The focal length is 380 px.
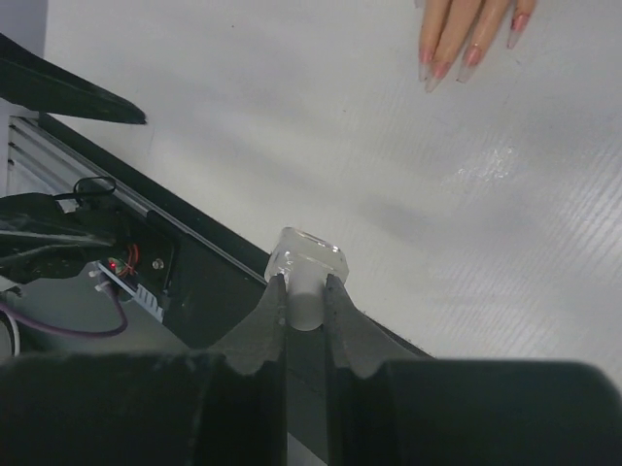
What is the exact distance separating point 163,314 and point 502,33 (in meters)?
0.454

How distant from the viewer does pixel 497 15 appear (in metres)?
0.241

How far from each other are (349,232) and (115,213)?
1.015ft

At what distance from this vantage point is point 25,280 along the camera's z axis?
1.262 feet

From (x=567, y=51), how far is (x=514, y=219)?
11.1cm

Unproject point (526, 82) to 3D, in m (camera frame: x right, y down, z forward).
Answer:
(0.143, -0.104, 0.252)

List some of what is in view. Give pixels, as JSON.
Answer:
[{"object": "small clear bottle", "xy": [307, 254]}]

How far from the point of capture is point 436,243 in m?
0.299

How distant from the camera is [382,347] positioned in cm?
7.8

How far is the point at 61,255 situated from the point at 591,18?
1.585ft

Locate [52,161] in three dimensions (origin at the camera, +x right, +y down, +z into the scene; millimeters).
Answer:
(-374, -110, 542)

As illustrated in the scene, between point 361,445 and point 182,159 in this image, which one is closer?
point 361,445

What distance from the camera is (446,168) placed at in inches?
11.27

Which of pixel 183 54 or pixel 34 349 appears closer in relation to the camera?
pixel 183 54

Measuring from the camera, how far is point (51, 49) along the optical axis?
52.0 cm

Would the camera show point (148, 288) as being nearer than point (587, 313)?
No

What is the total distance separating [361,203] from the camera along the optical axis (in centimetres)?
32.5

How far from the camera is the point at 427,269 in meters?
0.306
